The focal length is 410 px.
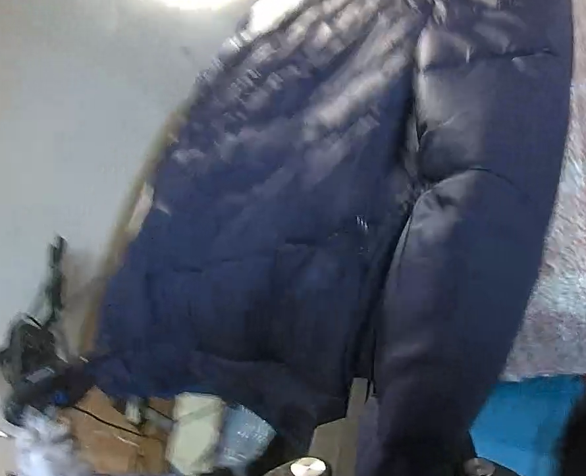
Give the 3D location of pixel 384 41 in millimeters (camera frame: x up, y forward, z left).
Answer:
(107, 196, -44)

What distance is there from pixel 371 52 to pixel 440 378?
180 mm

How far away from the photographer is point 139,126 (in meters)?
2.86

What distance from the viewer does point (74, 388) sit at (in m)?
0.25

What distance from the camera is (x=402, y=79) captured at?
0.534ft

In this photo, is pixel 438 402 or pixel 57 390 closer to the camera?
pixel 438 402

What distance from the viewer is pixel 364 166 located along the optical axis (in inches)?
6.17

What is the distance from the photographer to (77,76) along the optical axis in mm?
2404

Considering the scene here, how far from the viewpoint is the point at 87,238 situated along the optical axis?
2.79 metres

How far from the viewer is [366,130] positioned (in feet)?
0.54

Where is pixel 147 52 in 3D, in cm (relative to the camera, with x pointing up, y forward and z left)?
(110.3, 215.1, 91.6)

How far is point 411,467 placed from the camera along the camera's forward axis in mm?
71

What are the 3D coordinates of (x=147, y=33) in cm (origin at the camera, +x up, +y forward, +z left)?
(115.7, 200.6, 88.0)

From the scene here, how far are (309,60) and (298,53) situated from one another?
0.03 meters

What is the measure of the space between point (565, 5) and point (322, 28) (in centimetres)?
19.7

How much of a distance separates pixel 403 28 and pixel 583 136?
0.12 meters

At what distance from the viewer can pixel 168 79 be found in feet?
7.74

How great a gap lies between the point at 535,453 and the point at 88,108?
326.0 centimetres

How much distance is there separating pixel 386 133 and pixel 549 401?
0.32 meters

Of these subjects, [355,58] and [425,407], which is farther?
[355,58]

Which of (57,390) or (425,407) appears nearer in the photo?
(425,407)
